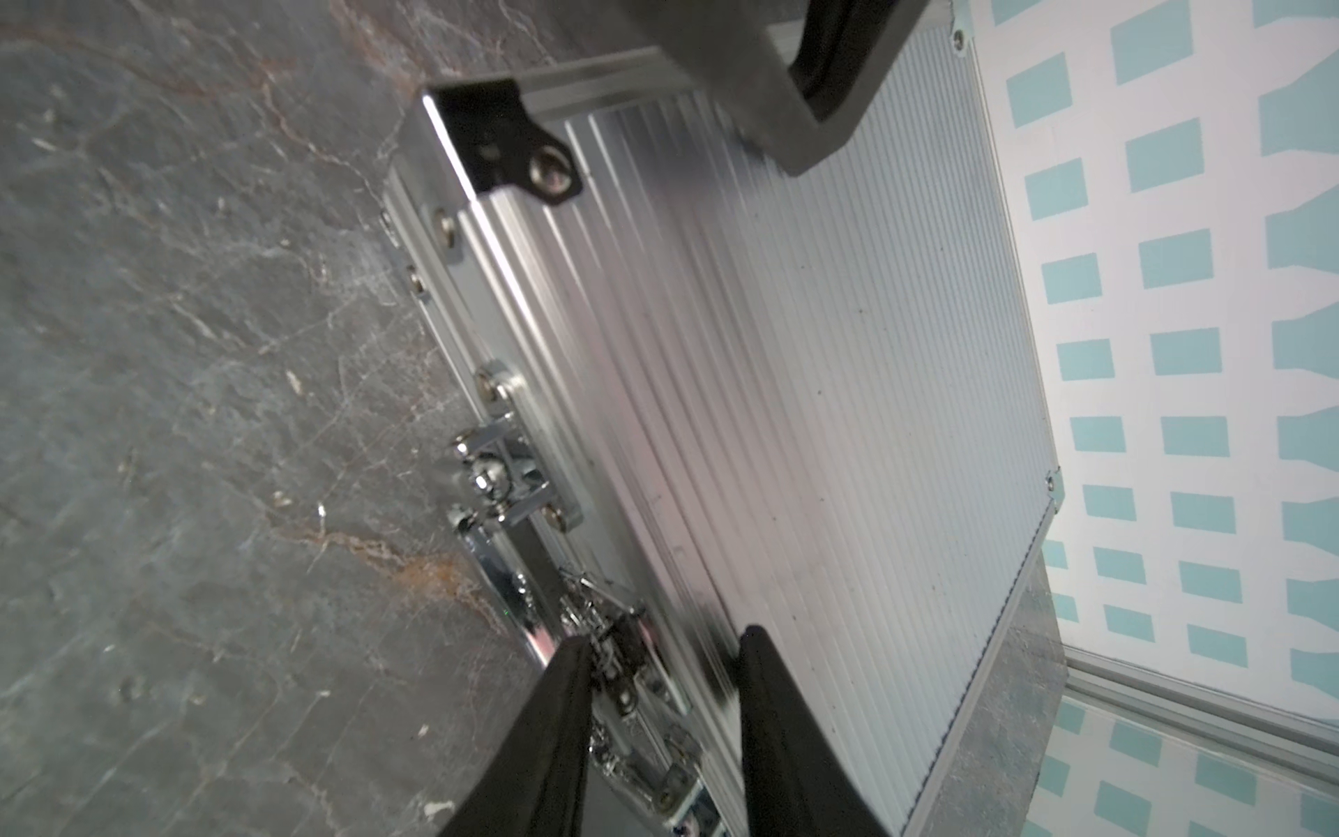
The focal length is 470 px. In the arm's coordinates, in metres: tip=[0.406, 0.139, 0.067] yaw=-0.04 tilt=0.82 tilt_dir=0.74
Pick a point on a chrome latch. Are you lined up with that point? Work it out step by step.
Chrome latch: pixel (616, 641)
Where the gripper would land, going straight down: (661, 673)
Gap right in the picture ≈ -0.007 m
Gap up in the picture ≈ 0.005 m
Picture right, in the arm's axes = (cos(yaw), sin(yaw)) = (cos(-0.04), sin(-0.04)) = (0.999, -0.040)
Picture up, in the arm's axes = (-sin(yaw), cos(yaw)) = (0.040, 0.999)
Move = gap right · picture right + gap up · picture up = -0.007 · (0.999, -0.040) + 0.005 · (0.040, 0.999) = (-0.007, 0.005) m
Target = tip + move = (0.406, 0.139) + (-0.007, 0.005) = (0.399, 0.144) m
Distance to move = √((-0.007)² + 0.005²) = 0.009 m
Lined up (within 0.02 m)? 0.009 < 0.02, so yes
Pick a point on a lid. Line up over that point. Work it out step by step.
Lid: pixel (833, 362)
Where the gripper would land, going straight down: (661, 673)
Gap right in the picture ≈ 0.050 m
Gap up in the picture ≈ 0.064 m
Picture right, in the arm's axes = (cos(yaw), sin(yaw)) = (cos(-0.04), sin(-0.04)) = (0.999, -0.040)
Picture up, in the arm's axes = (-sin(yaw), cos(yaw)) = (0.040, 0.999)
Move = gap right · picture right + gap up · picture up = 0.050 · (0.999, -0.040) + 0.064 · (0.040, 0.999) = (0.053, 0.062) m
Target = tip + move = (0.406, 0.139) + (0.053, 0.062) = (0.459, 0.201) m
Distance to move = √(0.053² + 0.062²) = 0.082 m
Lined up before the move (within 0.02 m)? 0.082 ≥ 0.02, so no
